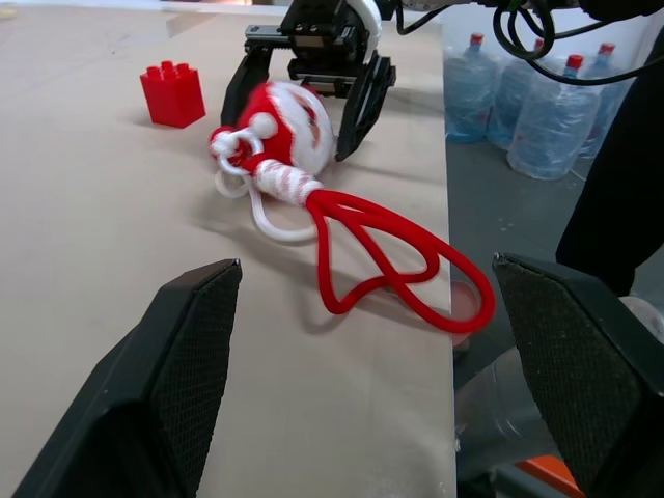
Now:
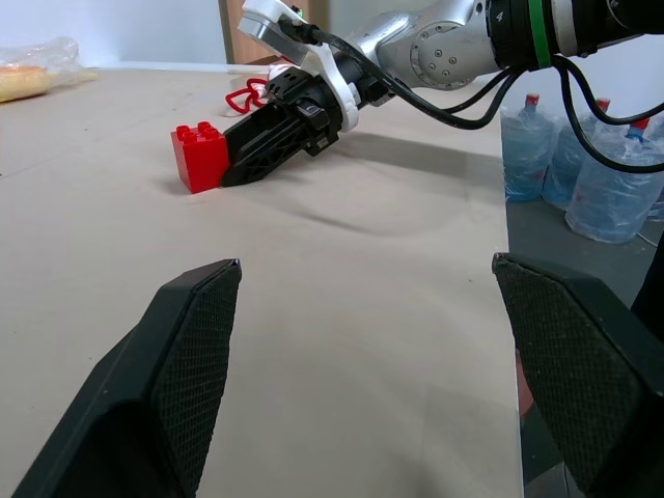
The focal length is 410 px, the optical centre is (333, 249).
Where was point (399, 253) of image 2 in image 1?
[352, 187]
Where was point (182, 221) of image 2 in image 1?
[142, 166]
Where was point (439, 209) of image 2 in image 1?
[386, 146]
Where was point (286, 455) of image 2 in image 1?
[267, 351]
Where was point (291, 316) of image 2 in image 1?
[258, 245]
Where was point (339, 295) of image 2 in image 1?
[300, 225]
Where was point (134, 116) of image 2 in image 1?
[70, 60]
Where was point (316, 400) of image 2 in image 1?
[288, 310]
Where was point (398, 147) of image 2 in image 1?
hidden
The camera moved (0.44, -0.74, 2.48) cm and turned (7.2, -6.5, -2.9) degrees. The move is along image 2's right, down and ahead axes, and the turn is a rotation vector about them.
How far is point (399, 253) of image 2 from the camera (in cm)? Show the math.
In image 1: (352, 187)
Lens distortion: small
With the camera's turn undone = (352, 187) rotated by (-7.2, 6.5, 2.9) degrees = (400, 241)
Shift in y = 241 − 253 = -12 px
Pixels from centre = 241 − 249 = -8 px
Depth = (focal length × move down − pixels from centre × move ahead) / shift = (410 × (-0.74) − (-8) × 2.48) / (-12) = (-303.4 − (-19.84)) / (-12) = -283.56 / (-12) = 23.6 cm
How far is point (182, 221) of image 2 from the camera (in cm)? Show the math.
In image 1: (142, 166)
Lens distortion: small
With the camera's turn undone = (142, 166) rotated by (-7.2, 6.5, 2.9) degrees = (202, 213)
Shift in x = 202 − 182 = 20 px
Pixels from centre = 202 − 333 = -131 px
Depth = (focal length × move right − pixels from centre × move ahead) / shift = (410 × 0.44 − (-131) × 2.48) / 20 = (180.4 − (-324.88)) / 20 = 505.28 / 20 = 25.3 cm
